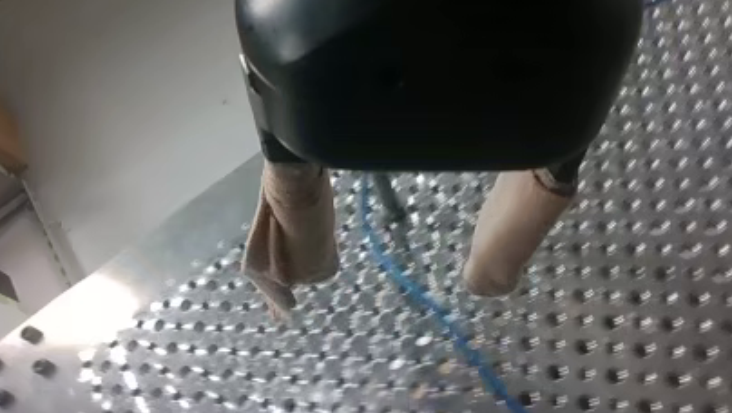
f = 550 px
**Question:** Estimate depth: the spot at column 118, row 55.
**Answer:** 1637 mm.

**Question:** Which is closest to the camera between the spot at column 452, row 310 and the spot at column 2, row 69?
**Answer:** The spot at column 452, row 310.

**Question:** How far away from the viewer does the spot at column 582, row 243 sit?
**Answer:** 314 mm.

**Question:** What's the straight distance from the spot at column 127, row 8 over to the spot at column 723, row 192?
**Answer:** 1834 mm.

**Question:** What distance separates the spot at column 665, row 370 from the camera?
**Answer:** 269 mm.

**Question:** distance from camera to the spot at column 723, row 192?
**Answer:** 309 mm.

